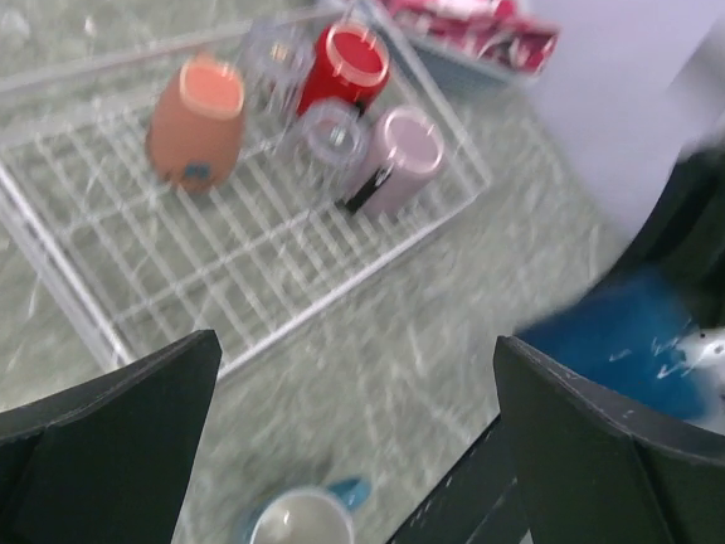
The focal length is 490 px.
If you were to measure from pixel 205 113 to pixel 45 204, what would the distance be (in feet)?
0.60

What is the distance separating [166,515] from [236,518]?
36.8 cm

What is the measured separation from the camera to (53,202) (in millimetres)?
452

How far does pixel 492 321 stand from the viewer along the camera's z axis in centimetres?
65.3

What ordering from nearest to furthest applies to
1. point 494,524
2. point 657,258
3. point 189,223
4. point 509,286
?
point 657,258 < point 189,223 < point 494,524 < point 509,286

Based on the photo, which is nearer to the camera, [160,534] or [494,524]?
[160,534]

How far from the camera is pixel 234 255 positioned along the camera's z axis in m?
0.52

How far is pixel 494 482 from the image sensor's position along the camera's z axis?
0.57 m

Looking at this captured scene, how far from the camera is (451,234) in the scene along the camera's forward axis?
2.197 feet

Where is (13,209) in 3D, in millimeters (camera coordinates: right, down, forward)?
(-305, -54, 435)

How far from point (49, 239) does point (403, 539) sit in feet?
1.45

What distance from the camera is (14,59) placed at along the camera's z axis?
47.9cm

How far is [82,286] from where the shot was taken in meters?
0.44

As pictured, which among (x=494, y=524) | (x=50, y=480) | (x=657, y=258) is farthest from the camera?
(x=494, y=524)

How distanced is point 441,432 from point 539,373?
487mm

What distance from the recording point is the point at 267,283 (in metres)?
0.52

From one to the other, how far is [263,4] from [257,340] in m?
0.44

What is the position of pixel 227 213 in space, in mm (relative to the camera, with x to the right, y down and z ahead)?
(-143, -62, 527)

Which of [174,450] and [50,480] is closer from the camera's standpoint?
[50,480]

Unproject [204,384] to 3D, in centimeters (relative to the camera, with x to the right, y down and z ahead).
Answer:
(-4.4, 3.2, 13.9)

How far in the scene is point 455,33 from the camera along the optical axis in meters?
0.63

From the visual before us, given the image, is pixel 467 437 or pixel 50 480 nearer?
pixel 50 480

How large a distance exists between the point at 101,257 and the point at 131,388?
40.9 cm
